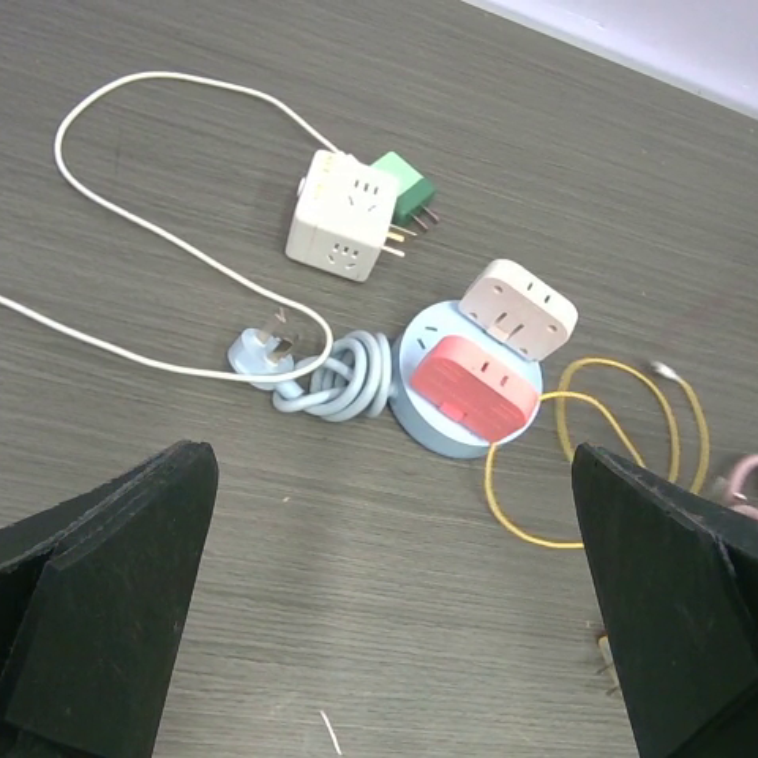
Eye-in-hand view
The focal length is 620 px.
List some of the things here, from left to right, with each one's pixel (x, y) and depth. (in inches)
- white power adapter: [345, 207], 14.7 in
- white cable: [356, 379], 13.6 in
- green power adapter: [417, 191], 17.2 in
- round blue power strip: [420, 419], 14.7 in
- red power adapter: [466, 384], 13.2 in
- white power adapter: [517, 308], 14.5 in

